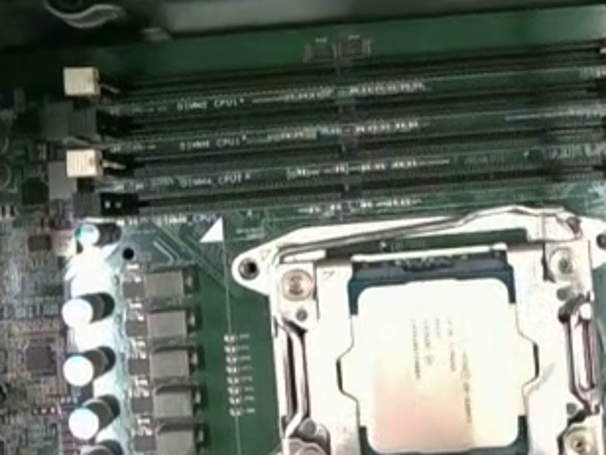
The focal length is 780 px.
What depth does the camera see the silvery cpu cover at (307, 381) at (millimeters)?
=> 203 millimeters
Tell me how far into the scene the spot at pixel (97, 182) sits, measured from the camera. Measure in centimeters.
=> 20.4 centimeters
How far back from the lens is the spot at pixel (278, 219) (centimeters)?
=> 20.8 centimeters
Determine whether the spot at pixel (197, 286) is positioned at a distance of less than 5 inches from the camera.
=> no
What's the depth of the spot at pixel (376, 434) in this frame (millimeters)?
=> 199 millimeters
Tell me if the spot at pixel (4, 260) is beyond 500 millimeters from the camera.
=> no
